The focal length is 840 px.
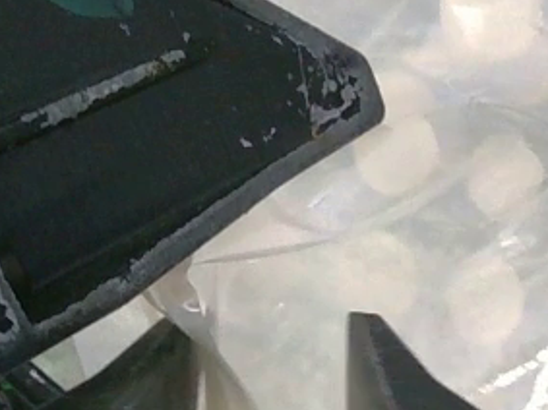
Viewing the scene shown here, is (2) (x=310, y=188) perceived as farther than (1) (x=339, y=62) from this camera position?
Yes

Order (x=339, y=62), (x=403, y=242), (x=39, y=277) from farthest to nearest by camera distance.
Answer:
(x=403, y=242) → (x=339, y=62) → (x=39, y=277)

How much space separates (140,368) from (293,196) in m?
0.292

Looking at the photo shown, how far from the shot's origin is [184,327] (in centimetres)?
13.6

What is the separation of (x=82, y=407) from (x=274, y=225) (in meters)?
0.311

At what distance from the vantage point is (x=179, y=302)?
5.47 inches

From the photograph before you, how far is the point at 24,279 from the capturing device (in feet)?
0.337

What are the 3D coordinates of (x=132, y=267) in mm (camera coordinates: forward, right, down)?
(109, -18, 8)

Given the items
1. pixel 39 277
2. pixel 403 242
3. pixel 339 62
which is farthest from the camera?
pixel 403 242

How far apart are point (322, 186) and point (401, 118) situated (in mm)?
49

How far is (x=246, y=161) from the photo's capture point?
128 millimetres

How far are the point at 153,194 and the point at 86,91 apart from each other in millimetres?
17

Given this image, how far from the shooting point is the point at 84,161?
4.40 inches

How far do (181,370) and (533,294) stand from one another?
0.836ft

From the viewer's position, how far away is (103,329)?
0.454 meters

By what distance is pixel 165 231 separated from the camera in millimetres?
116

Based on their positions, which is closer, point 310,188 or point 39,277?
point 39,277

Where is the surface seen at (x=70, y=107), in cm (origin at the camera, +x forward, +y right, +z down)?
(11.0, -2.6, -1.3)

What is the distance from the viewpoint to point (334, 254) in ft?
1.292

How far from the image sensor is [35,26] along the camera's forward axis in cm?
11.0

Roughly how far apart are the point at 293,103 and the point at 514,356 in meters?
0.251

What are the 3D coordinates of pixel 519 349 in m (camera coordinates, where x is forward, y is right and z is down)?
(0.350, 0.104, 0.061)
